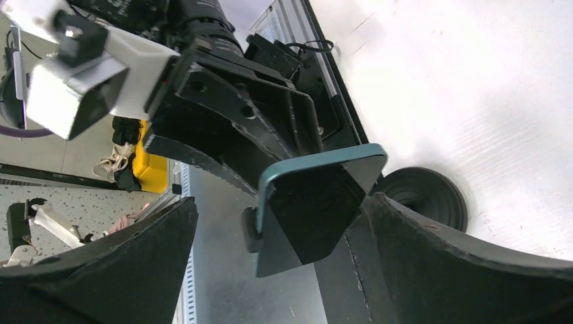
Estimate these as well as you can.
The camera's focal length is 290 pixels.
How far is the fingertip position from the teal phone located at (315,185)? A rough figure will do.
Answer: Roughly 0.02 m.
